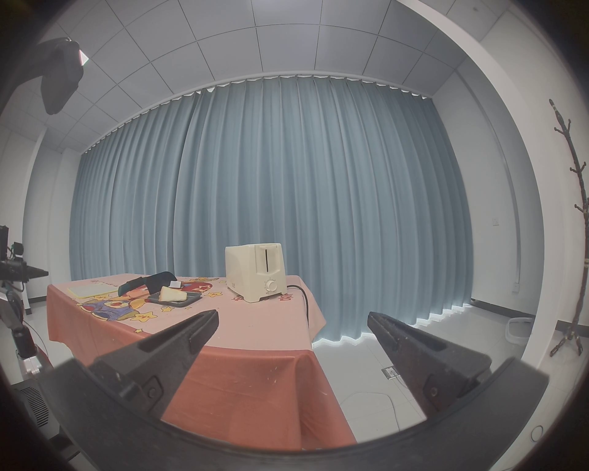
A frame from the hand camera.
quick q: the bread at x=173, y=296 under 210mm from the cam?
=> No
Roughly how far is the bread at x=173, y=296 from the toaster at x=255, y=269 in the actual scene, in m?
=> 0.259m
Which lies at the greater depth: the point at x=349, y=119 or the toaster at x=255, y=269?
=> The point at x=349, y=119
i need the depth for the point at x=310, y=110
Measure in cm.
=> 136.6cm
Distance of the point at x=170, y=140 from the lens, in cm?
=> 133.9cm
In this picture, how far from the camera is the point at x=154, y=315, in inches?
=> 11.0in
